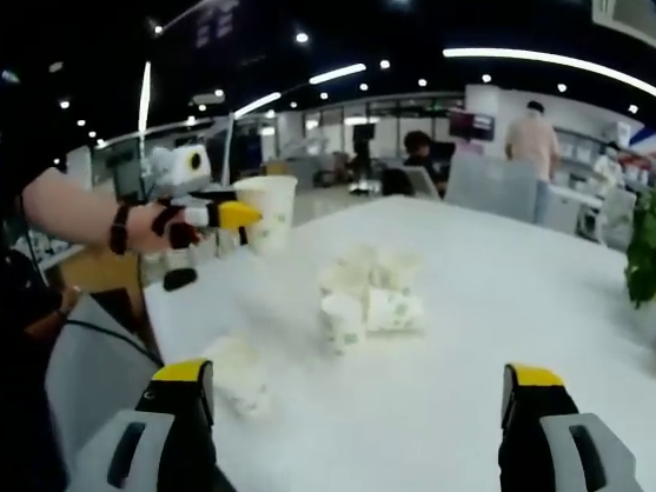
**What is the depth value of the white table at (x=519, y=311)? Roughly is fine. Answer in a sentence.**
I'd estimate 353 millimetres.

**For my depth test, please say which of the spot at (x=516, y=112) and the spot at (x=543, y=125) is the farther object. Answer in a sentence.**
That would be the spot at (x=516, y=112).

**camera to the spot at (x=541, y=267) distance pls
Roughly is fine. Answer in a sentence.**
The depth is 483 millimetres.

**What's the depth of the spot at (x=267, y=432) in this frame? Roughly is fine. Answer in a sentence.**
The camera is 217 millimetres from the spot at (x=267, y=432).

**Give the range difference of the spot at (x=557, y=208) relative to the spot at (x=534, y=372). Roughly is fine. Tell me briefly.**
About 1686 millimetres.

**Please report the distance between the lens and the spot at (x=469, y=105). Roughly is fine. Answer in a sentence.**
It's about 3973 millimetres away.

